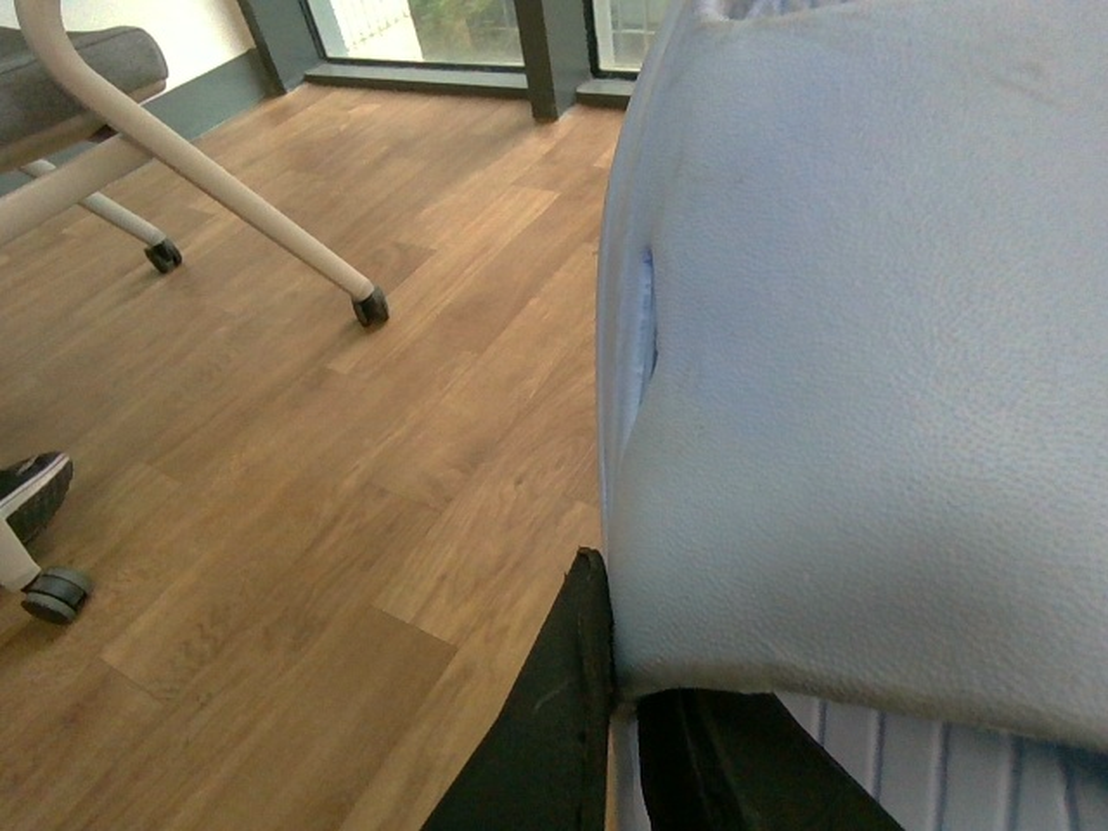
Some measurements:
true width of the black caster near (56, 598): 5.2 cm
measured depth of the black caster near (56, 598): 70.9 cm
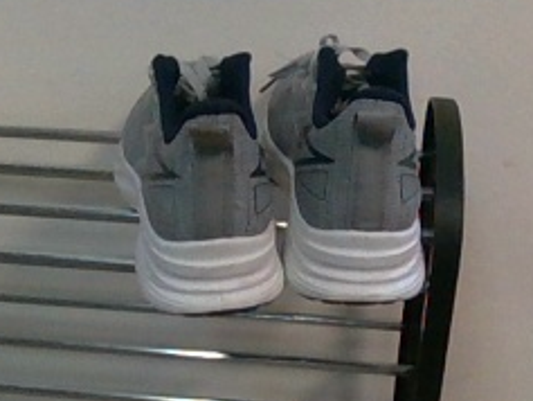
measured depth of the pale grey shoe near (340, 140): 46.8 cm
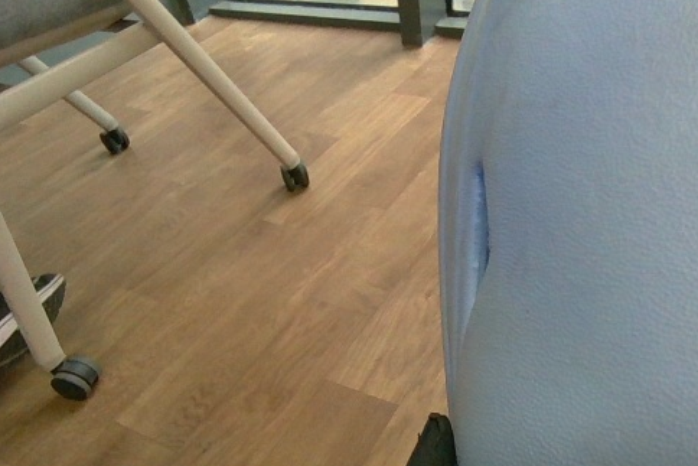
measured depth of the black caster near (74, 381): 75.5 cm
